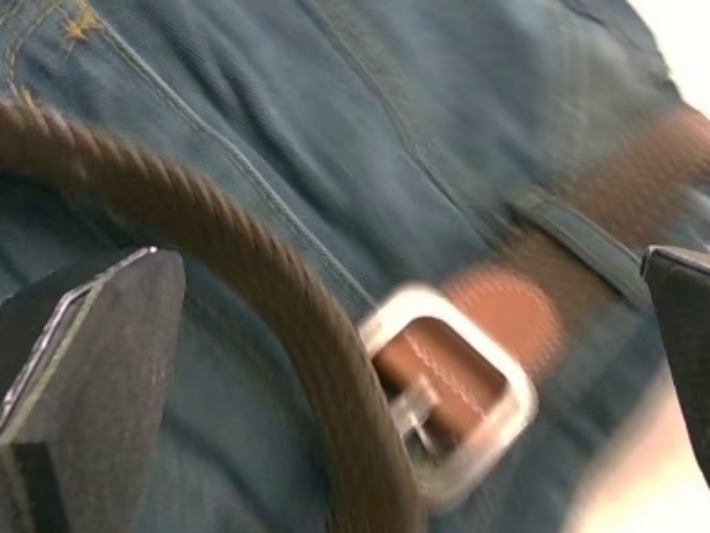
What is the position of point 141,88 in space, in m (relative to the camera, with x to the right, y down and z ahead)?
(-0.054, -0.045, 0.182)

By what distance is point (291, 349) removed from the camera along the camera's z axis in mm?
164

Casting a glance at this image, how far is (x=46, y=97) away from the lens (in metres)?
0.171

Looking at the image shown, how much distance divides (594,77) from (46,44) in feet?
0.592

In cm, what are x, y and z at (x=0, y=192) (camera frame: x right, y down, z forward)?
(-7.8, -1.6, 16.0)

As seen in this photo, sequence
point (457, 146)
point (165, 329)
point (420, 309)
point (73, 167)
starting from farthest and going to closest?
1. point (457, 146)
2. point (420, 309)
3. point (73, 167)
4. point (165, 329)

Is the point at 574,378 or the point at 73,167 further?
the point at 574,378

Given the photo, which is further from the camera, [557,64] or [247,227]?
[557,64]

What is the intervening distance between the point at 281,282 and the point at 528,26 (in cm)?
15.4

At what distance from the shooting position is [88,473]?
0.070 m

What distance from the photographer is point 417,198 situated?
0.207m

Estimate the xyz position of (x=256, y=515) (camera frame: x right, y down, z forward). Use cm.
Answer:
(-2.2, 5.4, 16.0)

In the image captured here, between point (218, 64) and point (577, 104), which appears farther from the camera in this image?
point (577, 104)

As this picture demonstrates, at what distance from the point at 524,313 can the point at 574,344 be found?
0.062ft

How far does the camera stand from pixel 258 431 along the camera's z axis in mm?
167

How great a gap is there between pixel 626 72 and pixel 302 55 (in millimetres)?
129

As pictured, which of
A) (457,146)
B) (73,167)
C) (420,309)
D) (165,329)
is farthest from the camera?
(457,146)

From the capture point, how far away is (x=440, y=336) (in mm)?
180

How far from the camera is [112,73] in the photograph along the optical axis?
180 millimetres

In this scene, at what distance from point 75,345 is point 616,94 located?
9.19 inches

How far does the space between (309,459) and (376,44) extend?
12.7 cm

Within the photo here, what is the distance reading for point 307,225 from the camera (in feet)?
0.620

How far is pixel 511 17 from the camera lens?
0.250 meters
